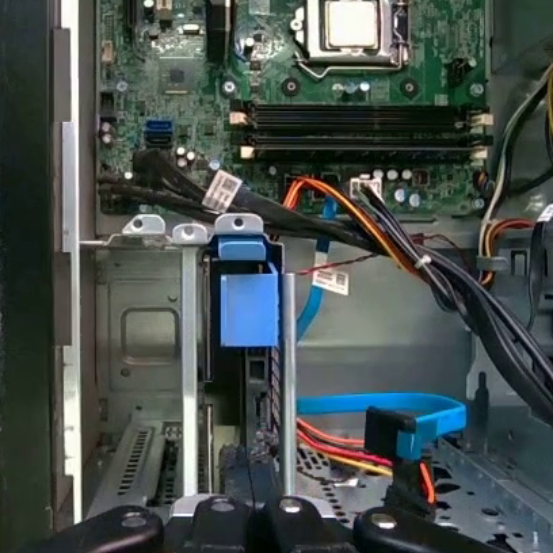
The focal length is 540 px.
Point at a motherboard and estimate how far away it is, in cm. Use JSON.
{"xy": [273, 54], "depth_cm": 33.4}
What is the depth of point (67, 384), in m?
0.182
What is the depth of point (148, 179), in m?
0.298
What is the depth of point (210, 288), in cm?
19.7
